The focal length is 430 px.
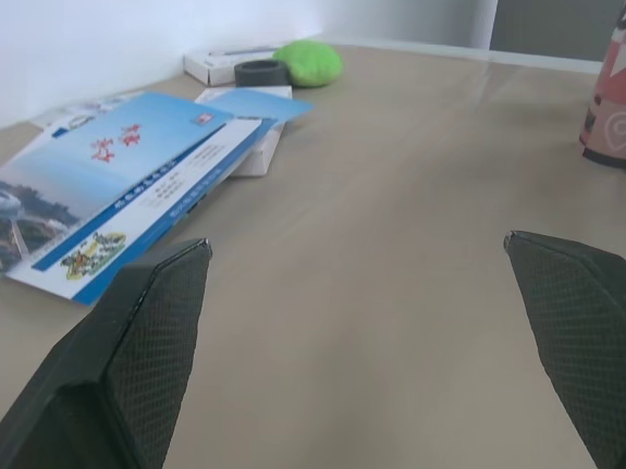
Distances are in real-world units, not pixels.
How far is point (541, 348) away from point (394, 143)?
33.6 centimetres

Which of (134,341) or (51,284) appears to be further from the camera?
(51,284)

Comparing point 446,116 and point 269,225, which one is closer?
point 269,225

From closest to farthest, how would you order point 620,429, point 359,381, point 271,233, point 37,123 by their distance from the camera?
point 620,429, point 359,381, point 271,233, point 37,123

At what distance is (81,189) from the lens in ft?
0.930

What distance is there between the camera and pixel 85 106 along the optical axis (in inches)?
19.67

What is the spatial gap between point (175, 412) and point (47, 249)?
20.4 cm

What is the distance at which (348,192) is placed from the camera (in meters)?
0.325

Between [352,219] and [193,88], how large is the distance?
0.375 meters

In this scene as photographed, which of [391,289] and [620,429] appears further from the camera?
[391,289]

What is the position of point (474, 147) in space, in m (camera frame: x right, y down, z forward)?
(0.150, -0.081, 0.393)

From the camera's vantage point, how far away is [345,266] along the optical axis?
24.7 centimetres

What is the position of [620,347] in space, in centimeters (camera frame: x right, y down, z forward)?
(4.7, 1.7, 6.3)

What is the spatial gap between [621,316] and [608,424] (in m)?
0.018

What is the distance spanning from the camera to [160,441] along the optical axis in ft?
0.233

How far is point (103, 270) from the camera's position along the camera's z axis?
0.731ft

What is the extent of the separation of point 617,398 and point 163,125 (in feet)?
1.130

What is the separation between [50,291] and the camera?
0.215 m

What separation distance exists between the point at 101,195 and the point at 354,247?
0.165 meters

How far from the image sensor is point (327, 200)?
0.315m

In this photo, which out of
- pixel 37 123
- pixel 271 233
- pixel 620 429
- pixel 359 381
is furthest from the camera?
pixel 37 123

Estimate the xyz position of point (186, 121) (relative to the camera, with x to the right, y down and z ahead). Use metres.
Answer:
(-0.102, -0.092, 0.349)

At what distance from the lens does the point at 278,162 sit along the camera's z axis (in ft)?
1.221
